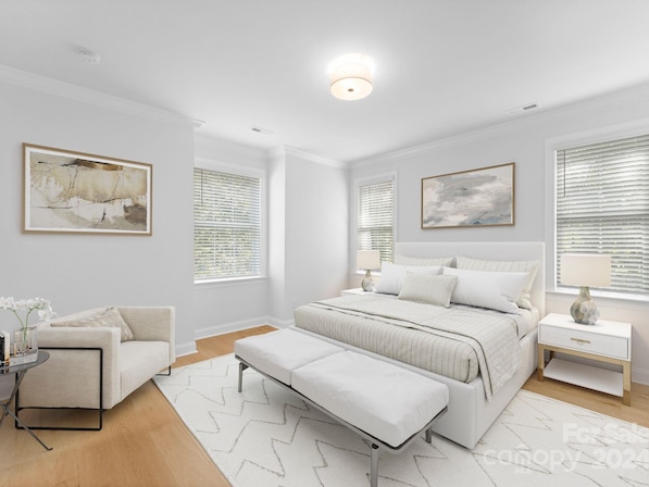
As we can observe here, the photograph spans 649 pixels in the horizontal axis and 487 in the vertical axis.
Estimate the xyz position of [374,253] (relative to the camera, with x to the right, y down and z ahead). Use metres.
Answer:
(0.74, 0.15, 4.74)

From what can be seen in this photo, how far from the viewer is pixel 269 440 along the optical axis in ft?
6.90

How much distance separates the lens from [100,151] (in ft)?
10.2

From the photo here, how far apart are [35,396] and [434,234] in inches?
171

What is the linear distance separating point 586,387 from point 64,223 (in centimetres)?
481

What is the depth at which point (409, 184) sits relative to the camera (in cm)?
479

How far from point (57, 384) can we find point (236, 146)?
11.1ft

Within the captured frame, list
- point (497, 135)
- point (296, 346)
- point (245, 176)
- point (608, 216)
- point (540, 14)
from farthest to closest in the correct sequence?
point (245, 176) > point (497, 135) > point (608, 216) > point (296, 346) > point (540, 14)

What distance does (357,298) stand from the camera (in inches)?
146

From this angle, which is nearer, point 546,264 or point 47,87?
point 47,87

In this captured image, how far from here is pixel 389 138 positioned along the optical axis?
170 inches

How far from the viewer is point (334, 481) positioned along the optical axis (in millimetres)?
1746

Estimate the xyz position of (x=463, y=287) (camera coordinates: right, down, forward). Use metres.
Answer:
(1.43, 0.45, 3.30)

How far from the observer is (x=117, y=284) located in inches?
128

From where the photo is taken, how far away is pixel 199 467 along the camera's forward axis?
6.14ft

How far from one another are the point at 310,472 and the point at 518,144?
383cm

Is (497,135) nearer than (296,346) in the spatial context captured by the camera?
No

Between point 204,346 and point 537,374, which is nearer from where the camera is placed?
point 537,374

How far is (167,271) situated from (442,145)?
3.79 meters

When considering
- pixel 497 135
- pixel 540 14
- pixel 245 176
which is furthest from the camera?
pixel 245 176

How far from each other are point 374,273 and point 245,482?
391cm

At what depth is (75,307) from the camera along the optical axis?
2.99 meters

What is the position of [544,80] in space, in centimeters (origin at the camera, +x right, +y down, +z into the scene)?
(188, -139, 275)
